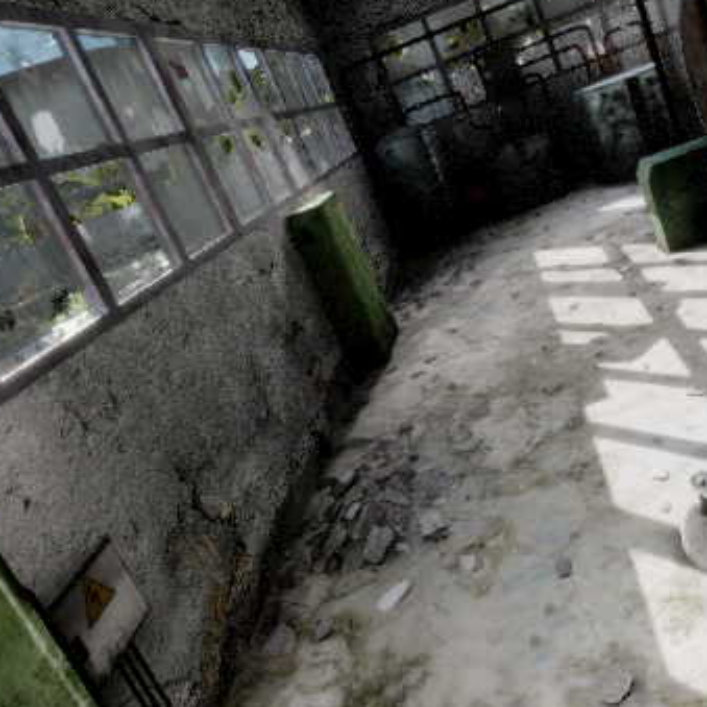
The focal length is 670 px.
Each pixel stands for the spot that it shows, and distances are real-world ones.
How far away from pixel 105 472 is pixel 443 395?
13.9 feet

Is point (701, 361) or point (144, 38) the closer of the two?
point (701, 361)

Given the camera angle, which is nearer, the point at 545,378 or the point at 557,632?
the point at 557,632

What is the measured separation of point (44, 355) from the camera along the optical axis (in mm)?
4682

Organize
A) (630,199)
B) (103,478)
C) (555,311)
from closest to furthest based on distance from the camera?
(103,478)
(555,311)
(630,199)

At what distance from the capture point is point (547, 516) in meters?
5.32

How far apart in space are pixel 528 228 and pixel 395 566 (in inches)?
371

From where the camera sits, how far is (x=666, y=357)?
6521 millimetres

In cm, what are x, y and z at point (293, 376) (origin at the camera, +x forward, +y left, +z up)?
(796, 62, -20)

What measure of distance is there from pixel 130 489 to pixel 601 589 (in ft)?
10.5

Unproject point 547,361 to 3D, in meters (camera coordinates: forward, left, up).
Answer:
(7.64, -2.29, -0.08)

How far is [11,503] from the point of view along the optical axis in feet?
13.5

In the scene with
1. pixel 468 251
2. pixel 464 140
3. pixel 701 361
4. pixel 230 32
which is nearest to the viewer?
pixel 701 361

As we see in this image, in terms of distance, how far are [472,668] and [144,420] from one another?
2842 mm

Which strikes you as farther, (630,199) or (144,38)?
(630,199)

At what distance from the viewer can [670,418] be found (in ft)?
18.5

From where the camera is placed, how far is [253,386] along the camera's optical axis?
7015 millimetres

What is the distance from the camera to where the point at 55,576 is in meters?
4.27

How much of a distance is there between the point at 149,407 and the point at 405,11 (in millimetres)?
12574

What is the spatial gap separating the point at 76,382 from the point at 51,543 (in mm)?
1013

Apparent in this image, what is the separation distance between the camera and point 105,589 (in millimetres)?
4490

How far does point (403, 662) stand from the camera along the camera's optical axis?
15.7 ft

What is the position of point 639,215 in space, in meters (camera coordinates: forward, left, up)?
(11.04, -5.11, 2.45)
